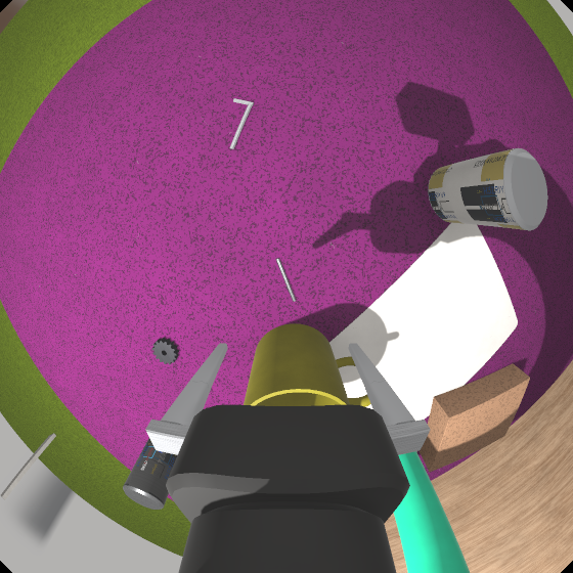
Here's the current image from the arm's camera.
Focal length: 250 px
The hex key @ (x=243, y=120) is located 22.2 cm from the end effector's fingertips.
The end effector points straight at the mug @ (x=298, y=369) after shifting 0.8 cm to the right and 4.5 cm down.
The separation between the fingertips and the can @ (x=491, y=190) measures 18.7 cm.
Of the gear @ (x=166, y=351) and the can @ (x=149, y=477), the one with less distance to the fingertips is the gear.
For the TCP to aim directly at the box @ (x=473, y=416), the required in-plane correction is 27.5 cm to the right and 18.9 cm down.
